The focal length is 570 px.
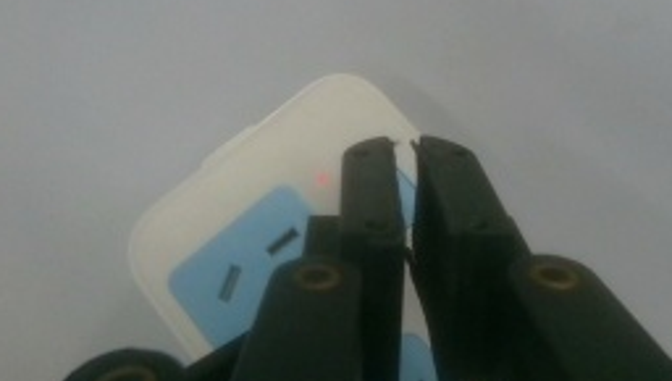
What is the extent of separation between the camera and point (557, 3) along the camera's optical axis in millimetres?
176

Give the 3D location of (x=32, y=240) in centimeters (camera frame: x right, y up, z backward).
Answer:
(-8.3, -1.3, -15.9)

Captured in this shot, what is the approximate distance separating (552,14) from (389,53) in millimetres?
54

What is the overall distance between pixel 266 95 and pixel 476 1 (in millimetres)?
73

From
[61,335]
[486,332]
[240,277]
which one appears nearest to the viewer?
[486,332]

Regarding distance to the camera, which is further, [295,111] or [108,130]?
[108,130]

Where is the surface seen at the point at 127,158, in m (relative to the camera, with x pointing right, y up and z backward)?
(-0.059, 0.009, -0.164)

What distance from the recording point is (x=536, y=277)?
0.07 meters

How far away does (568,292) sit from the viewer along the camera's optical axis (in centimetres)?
6.6

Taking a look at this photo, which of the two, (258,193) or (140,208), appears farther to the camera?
(140,208)

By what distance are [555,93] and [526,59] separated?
0.01 meters

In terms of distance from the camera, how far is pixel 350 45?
17.2 cm

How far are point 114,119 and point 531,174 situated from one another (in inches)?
4.82

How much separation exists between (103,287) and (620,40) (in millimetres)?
170

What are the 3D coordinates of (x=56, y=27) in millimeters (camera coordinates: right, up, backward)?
(-85, 50, -172)

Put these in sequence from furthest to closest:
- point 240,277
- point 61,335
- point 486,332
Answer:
point 61,335 → point 240,277 → point 486,332

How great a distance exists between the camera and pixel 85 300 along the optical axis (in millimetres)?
156

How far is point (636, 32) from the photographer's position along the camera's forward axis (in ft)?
0.57

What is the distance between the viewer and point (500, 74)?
0.17 meters

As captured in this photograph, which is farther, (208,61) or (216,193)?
(208,61)

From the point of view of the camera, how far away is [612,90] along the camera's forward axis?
6.72 inches

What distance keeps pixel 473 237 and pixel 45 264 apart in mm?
128

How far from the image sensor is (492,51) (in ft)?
0.57
